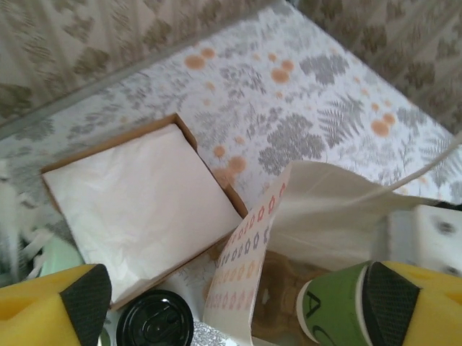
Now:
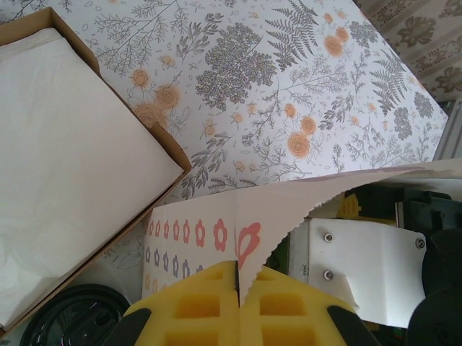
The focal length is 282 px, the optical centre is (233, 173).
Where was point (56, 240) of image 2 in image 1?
[151, 251]
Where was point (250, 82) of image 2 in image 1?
[302, 156]
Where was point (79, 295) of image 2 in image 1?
[158, 294]
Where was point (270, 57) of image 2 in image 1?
[320, 137]
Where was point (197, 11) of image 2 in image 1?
[263, 107]
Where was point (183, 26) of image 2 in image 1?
[252, 117]
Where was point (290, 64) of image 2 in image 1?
[338, 142]
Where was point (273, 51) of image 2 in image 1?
[323, 133]
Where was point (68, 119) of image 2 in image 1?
[170, 174]
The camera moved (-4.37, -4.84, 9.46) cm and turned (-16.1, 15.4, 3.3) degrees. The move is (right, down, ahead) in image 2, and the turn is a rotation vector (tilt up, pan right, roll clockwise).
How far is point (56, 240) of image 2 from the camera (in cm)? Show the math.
Match in image 1: (151, 251)
Lens distortion: small
Without the rotation = (151, 251) rotated by (16.1, -15.4, -3.3) degrees = (68, 181)
Parallax in y = 181 − 240 = -59 px
Pixels from centre = 181 − 173 = 8 px
Depth = (focal length × move down − pixels from centre × move ahead) / parallax = (282 × (-4.84) − 8 × 9.46) / (-59) = (-1364.88 − 75.68) / (-59) = -1440.56 / (-59) = 24.4 cm
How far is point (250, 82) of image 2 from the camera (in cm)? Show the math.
Match in image 1: (302, 156)
Lens distortion: small
Without the rotation = (302, 156) rotated by (16.1, -15.4, -3.3) degrees = (223, 72)
Parallax in x = 223 − 250 = -27 px
Pixels from centre = 223 − 233 = -10 px
Depth = (focal length × move right − pixels from centre × move ahead) / parallax = (282 × (-4.37) − (-10) × 9.46) / (-27) = (-1232.34 − (-94.6)) / (-27) = -1137.74 / (-27) = 42.1 cm
